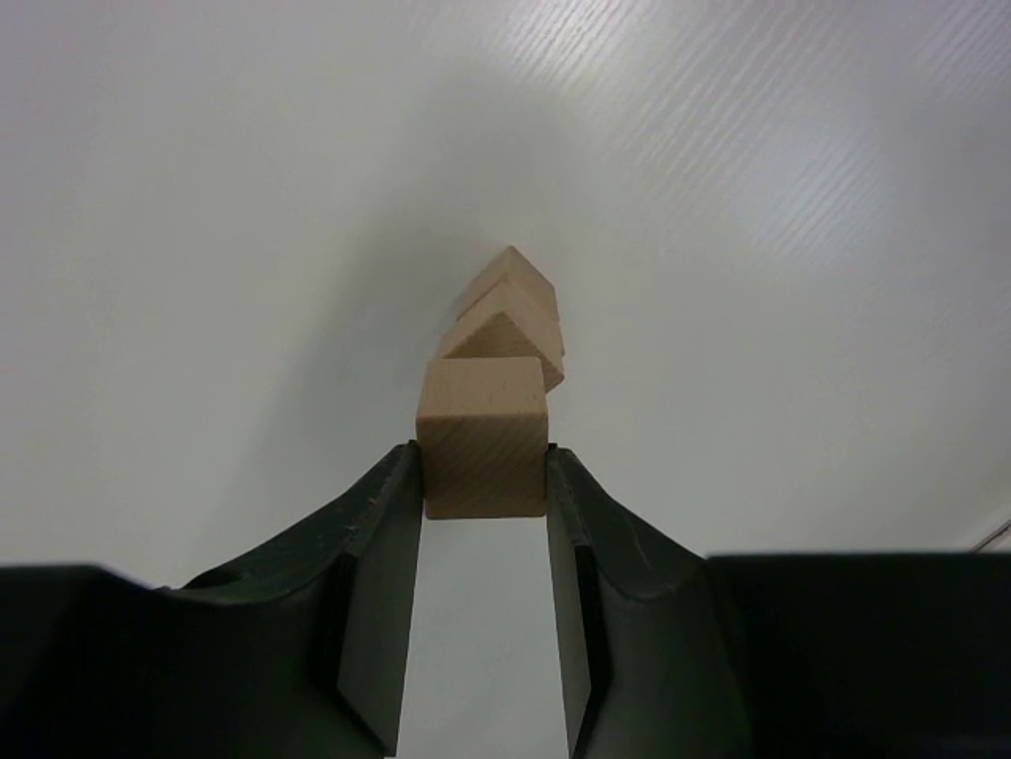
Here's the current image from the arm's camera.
<question>Width across the plain light-tan wood cube located at column 482, row 410, please. No need to be exact. Reply in plain English.</question>
<answer>It measures about 0.03 m.</answer>
<question>For the plain light-tan wood cube located at column 482, row 410 and the wood block located at column 503, row 324, whose distance to the camera is larger? Reply in plain English.</question>
<answer>The wood block is farther.</answer>
